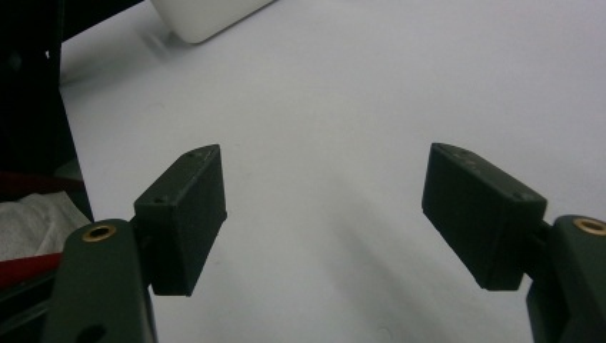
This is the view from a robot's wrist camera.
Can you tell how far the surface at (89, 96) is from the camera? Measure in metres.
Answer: The surface at (89, 96) sits about 0.340 m away.
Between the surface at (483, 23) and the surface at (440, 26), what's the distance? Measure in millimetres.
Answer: My estimate is 32 mm.
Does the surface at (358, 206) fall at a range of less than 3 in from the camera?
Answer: nope
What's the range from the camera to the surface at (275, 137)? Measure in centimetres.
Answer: It's about 22.4 cm away.
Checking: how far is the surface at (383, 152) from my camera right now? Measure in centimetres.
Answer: I'd say 19.2 cm.
